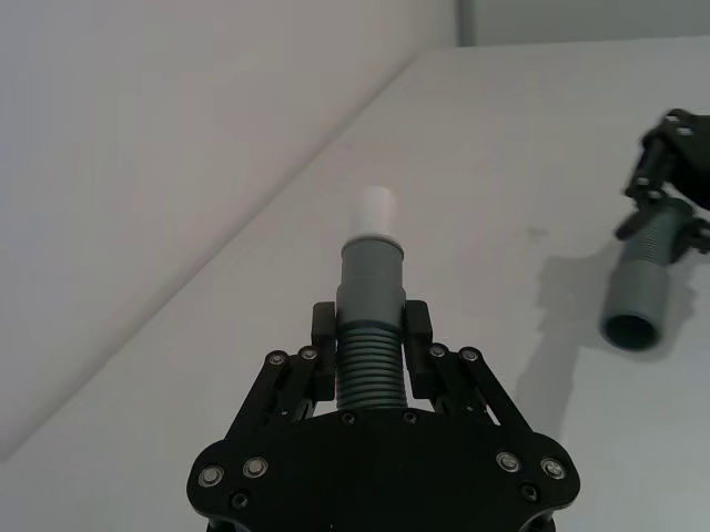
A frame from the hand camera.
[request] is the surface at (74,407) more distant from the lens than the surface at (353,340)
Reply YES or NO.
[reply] YES.
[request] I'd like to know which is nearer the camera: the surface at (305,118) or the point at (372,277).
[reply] The point at (372,277).
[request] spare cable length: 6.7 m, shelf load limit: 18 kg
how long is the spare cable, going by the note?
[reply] 6.7 m
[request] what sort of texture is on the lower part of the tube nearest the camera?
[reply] ridged rings
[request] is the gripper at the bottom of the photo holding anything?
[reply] yes, it's got a grey tube with a white end between its fingers.
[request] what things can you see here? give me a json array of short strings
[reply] ["black gripper in the foreground", "grey ribbed tube with a white end", "second black gripper", "grey tube with a dark open end", "white surface"]
